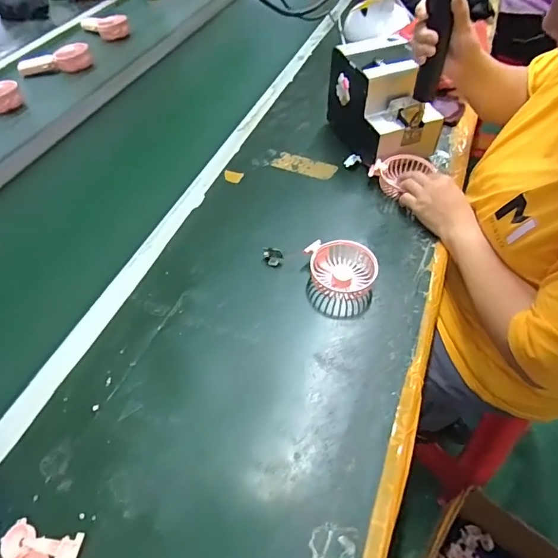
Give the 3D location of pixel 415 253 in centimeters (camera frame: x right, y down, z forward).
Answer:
(20.0, -3.8, 62.8)

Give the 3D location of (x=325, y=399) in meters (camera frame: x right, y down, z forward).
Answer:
(0.052, 0.137, 0.486)

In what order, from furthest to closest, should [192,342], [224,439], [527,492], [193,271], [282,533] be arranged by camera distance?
[527,492], [193,271], [192,342], [224,439], [282,533]

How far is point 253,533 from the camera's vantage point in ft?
1.361

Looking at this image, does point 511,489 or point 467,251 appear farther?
point 511,489

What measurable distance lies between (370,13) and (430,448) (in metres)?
1.037

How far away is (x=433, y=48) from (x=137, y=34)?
3.147 ft

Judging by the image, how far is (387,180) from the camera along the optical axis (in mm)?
678

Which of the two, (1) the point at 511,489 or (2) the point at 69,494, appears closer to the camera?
(2) the point at 69,494

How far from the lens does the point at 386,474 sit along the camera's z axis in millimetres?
438

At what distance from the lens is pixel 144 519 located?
1.373ft

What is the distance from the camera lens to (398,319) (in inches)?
21.79

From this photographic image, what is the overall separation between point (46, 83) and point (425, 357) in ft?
3.531

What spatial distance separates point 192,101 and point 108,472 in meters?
0.832

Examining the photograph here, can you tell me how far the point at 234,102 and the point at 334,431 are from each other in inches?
31.18

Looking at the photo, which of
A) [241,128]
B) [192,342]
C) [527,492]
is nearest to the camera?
[192,342]

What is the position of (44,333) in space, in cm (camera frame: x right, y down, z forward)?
(-41.8, 9.8, 76.0)

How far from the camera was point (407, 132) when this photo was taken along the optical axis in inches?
27.26

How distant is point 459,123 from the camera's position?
83.1cm

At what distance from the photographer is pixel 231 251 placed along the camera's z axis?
2.061ft

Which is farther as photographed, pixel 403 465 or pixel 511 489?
pixel 511 489

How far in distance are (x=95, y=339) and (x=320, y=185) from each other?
16.69 inches

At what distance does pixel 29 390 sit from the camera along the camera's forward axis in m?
0.512
